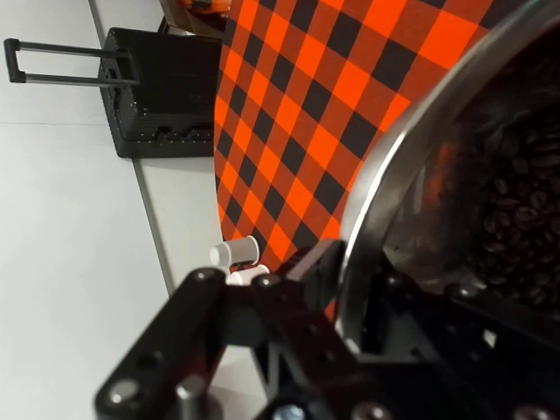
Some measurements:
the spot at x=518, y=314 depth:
11 cm.
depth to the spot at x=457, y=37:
39 cm.
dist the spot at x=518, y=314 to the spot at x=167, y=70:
176 cm.
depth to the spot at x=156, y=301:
153 cm.
